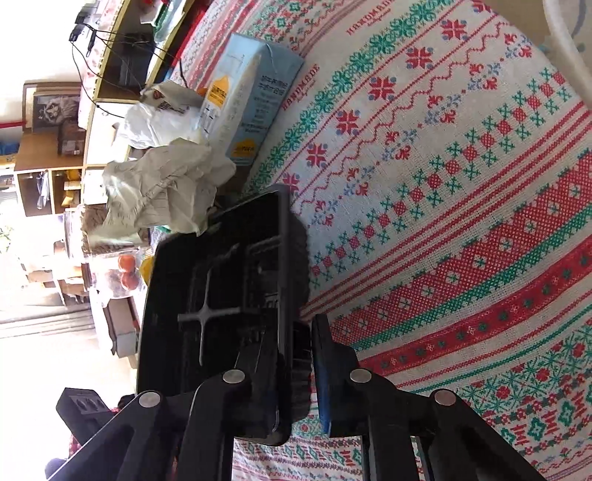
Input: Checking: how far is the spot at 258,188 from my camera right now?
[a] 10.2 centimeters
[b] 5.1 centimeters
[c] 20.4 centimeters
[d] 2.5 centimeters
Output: c
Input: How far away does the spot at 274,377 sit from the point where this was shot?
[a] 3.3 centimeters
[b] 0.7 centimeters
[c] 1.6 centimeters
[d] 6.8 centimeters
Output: d
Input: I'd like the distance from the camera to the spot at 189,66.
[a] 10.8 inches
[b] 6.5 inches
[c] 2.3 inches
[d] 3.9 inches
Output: a
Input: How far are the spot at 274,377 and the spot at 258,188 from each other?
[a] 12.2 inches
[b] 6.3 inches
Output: b
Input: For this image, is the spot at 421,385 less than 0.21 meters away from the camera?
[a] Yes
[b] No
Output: a
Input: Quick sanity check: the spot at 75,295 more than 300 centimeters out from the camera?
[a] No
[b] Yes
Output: a
